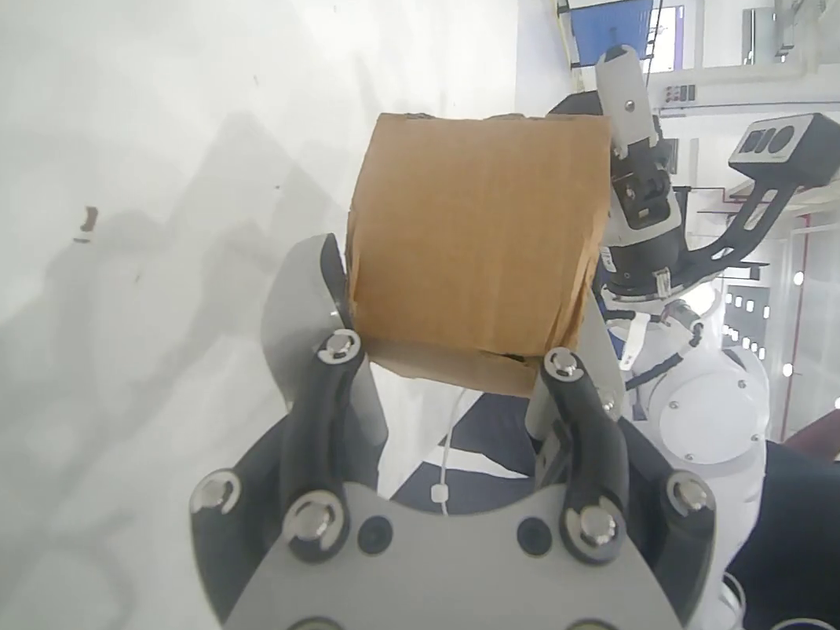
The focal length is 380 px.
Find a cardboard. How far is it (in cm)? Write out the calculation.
Pixel: (475, 225)
Endpoints: (471, 387), (482, 121)
Size in the image = √((482 − 471)² + (387 − 121)²) = 266 px
Actual size ≈ 8.6 cm
Distance from the camera = focal length × actual size / size in the image = 380 × 8.6 / 266 = 12.3 cm
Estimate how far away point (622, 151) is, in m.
0.207
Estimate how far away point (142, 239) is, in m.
0.128
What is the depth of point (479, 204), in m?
0.115
